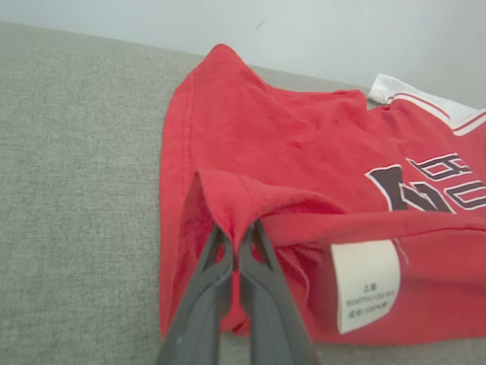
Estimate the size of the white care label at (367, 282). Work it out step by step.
Physical size ≈ 3.2 cm
Endpoints: (364, 243), (371, 322)
Size in the image = √((371 − 364)² + (322 − 243)²) = 79 px
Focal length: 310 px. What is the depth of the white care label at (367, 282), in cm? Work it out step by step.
Distance from the camera = focal length × physical size ÷ size in the image = 310 × 3.2 ÷ 79 = 12.6 cm
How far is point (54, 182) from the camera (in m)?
0.15
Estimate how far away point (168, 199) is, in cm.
16.4
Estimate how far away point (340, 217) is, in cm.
12.5
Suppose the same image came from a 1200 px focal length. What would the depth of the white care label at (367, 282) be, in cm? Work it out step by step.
Distance from the camera = focal length × physical size ÷ size in the image = 1200 × 3.2 ÷ 79 = 48.6 cm
